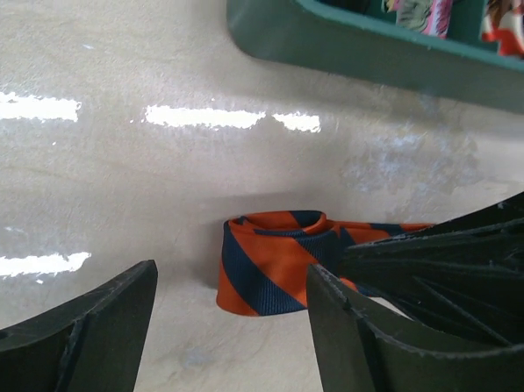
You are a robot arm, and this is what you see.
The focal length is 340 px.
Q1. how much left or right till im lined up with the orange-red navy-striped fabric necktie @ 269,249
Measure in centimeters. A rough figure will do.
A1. Should be 2 centimeters right.

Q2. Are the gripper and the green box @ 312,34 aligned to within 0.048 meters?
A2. no

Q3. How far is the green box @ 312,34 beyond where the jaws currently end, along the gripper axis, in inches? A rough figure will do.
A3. 3 inches more.

